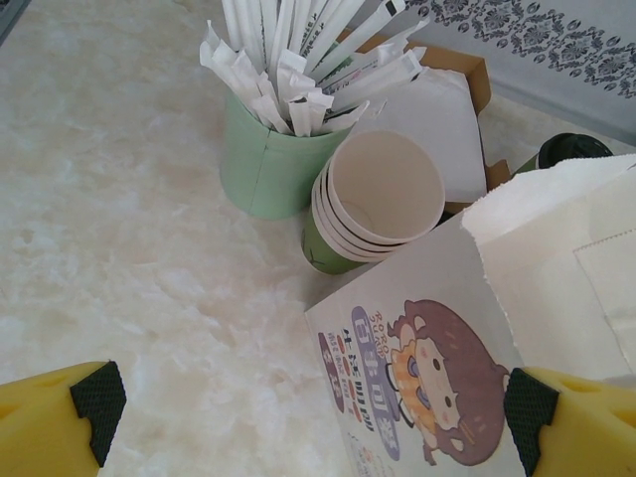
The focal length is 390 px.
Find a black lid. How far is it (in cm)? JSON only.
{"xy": [563, 146], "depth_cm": 38.5}
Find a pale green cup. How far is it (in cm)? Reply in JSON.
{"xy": [270, 169], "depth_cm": 31.3}
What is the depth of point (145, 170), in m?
0.400
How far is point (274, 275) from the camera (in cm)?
39.8
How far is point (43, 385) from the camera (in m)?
0.078
